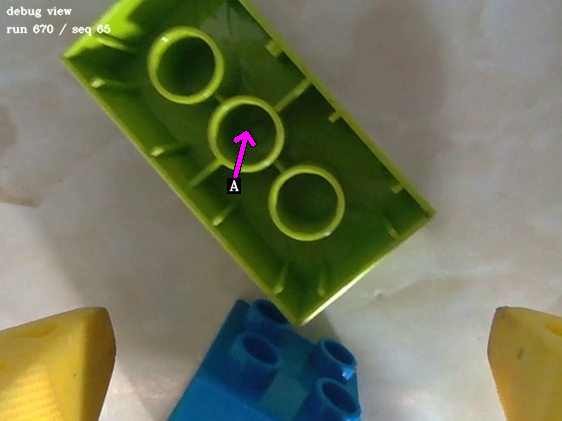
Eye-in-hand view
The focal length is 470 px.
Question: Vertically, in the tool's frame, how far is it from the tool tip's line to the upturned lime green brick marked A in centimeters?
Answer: up 3.5 cm

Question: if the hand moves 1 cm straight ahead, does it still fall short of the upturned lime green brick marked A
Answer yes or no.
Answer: yes

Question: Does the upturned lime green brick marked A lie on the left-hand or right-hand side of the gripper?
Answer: left

